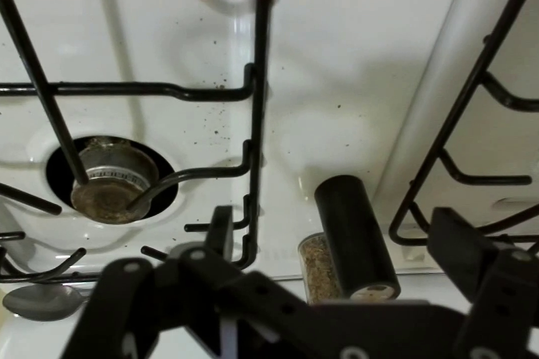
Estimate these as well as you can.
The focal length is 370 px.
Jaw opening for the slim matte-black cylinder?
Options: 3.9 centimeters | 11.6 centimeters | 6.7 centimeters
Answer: 3.9 centimeters
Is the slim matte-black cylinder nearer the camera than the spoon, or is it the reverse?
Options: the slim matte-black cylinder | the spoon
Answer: the slim matte-black cylinder
